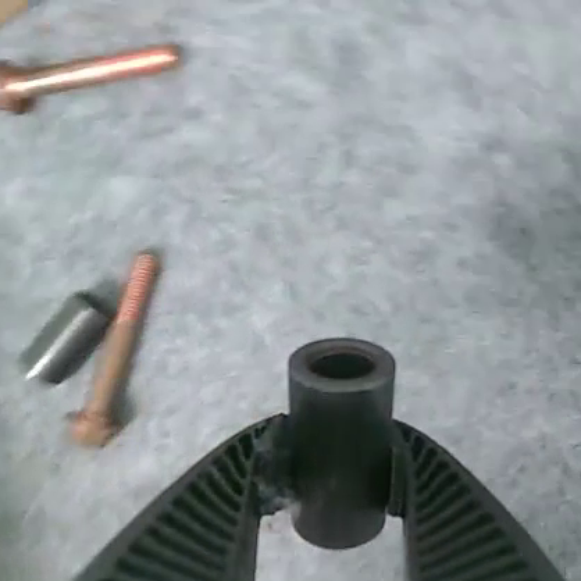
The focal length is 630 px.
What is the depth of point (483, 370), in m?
0.227
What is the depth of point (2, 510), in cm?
25.2
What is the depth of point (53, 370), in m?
0.239
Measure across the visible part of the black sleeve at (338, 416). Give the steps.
Actual size ≈ 4.2 cm
Edges: (327, 548), (346, 338)
Size in the image = √((346 − 327)² + (548 − 338)²) = 211 px
